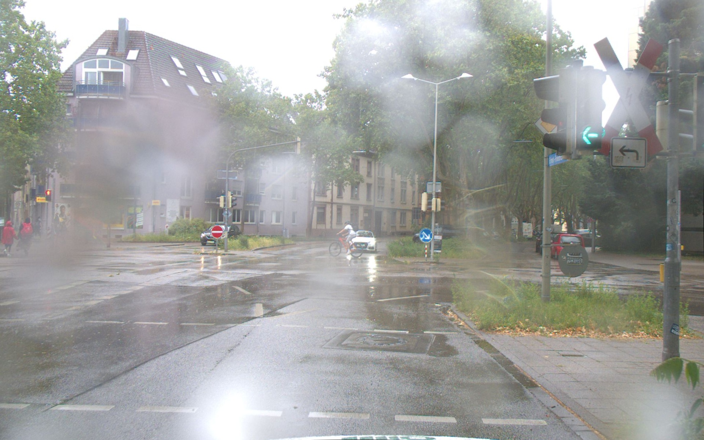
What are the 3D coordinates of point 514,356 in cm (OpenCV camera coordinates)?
(186, 158, 702)

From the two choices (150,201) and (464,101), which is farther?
(150,201)

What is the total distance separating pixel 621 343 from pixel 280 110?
48.8 metres

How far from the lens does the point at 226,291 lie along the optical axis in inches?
1142

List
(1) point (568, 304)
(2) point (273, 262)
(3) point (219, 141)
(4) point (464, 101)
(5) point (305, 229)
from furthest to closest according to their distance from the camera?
(5) point (305, 229) > (3) point (219, 141) > (4) point (464, 101) > (2) point (273, 262) > (1) point (568, 304)

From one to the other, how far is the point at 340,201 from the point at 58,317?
228ft

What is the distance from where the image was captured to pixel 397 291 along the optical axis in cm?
2709

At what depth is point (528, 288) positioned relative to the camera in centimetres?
1113

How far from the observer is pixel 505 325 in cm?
880

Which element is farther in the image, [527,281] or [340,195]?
[340,195]

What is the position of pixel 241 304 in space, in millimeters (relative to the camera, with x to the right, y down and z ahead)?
(-5755, 4151, 29170)

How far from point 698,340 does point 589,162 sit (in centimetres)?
347

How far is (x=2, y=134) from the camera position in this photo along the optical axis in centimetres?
3298

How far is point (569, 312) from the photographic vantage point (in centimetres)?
952

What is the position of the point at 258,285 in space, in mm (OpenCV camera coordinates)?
(-4942, 3247, 29432)

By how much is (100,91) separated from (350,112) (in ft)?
87.3

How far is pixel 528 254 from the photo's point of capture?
6901mm

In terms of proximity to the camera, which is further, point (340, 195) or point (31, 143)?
point (340, 195)

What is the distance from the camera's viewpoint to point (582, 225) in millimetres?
6653

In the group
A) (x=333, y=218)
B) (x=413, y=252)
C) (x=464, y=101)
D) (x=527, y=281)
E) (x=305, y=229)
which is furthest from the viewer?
(x=333, y=218)

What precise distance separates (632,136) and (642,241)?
40164 mm

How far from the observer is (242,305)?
29.2 meters

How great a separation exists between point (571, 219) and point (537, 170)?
67 centimetres
